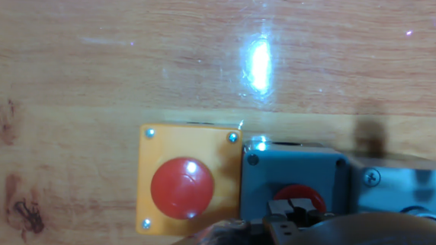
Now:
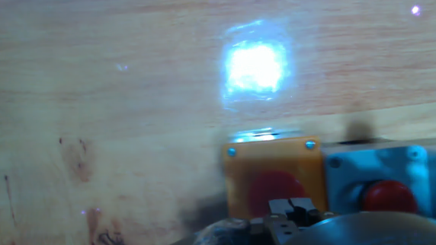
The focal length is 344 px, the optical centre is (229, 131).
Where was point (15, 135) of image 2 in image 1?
out of view
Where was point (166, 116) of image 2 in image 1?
[102, 88]
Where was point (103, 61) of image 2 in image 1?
[43, 20]
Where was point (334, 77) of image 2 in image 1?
[282, 73]
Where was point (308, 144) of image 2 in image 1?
[231, 136]
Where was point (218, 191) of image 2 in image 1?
hidden
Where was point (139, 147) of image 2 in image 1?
[69, 117]
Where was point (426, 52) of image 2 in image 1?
[381, 61]
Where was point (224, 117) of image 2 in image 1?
[162, 98]
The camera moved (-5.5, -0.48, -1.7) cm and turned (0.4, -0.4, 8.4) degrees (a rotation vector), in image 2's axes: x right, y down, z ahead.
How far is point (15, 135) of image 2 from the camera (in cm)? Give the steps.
In image 1: out of view, so can't triangulate
Depth: about 33.0 cm
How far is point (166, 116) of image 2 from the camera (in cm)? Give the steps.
In image 1: (102, 88)
Lens distortion: small
Corrected for the turn = (102, 88) rotated by (-0.4, 0.4, -8.4) degrees = (100, 109)
Parallax in x = 100 - 166 = -66 px
Pixels from centre = 100 - 229 = -129 px
Depth = (focal length * move right - pixels from centre * move ahead) / parallax = (344 * (-5.5) - (-129) * (-1.7)) / (-66) = (-1892 - 219.3) / (-66) = -2111.3 / (-66) = 32.0 cm
